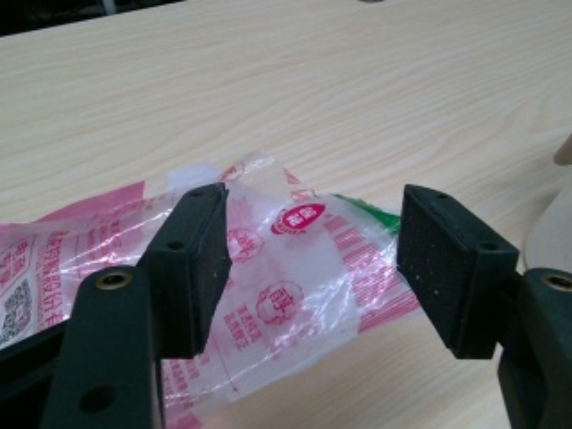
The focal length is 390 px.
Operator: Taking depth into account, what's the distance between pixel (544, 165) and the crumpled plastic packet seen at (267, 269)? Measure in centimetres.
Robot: 22.6cm
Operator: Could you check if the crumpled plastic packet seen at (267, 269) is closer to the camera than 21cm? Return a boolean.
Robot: True
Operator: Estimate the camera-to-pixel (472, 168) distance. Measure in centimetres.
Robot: 27.0cm
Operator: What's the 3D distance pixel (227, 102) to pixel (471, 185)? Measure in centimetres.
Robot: 19.5cm
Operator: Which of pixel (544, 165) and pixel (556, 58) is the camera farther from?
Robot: Pixel (556, 58)
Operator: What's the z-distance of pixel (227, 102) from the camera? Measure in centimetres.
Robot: 31.7cm
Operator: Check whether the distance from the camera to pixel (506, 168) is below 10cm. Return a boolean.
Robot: False
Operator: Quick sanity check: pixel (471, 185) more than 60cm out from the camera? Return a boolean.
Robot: False
